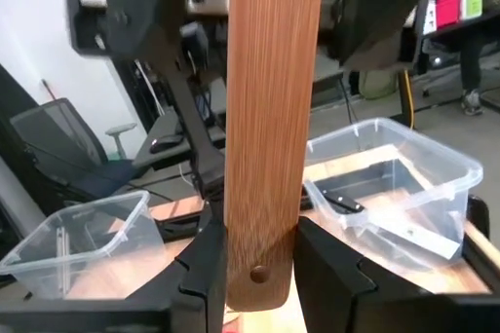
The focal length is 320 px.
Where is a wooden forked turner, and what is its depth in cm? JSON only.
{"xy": [272, 24], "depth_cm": 7.5}
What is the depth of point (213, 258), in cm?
7.5
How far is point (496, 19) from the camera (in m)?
2.098
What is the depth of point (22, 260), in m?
0.599
